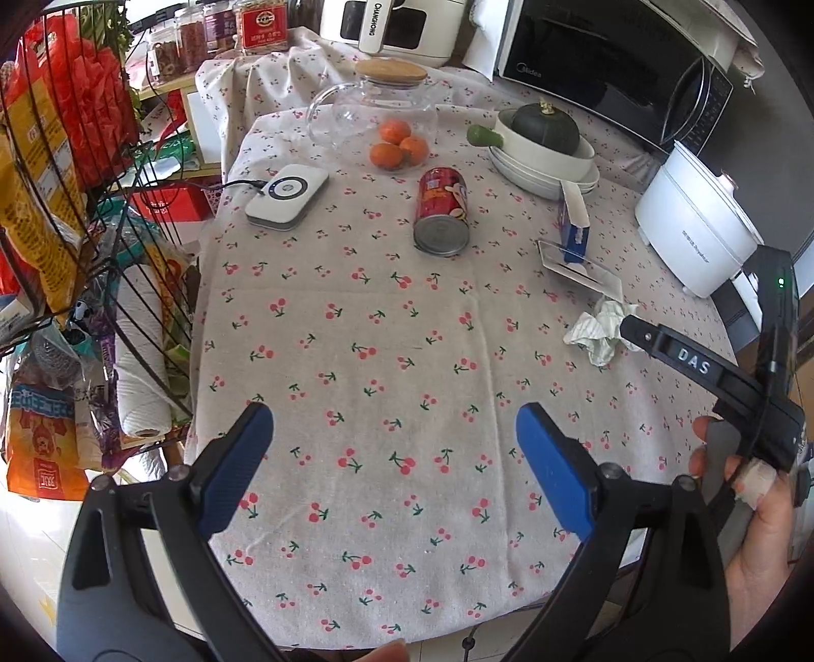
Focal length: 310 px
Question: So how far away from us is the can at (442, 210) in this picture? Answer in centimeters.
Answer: Looks like 25.3 centimeters.

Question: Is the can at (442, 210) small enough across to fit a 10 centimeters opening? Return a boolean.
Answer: True

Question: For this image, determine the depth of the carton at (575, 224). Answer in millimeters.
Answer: Roughly 271 millimeters.

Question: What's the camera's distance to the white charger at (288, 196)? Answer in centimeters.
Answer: Its depth is about 28.5 centimeters.

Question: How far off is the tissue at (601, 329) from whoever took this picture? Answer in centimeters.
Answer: Maybe 23.1 centimeters.

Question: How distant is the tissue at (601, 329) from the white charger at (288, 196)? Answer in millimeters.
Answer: I'd say 321 millimeters.

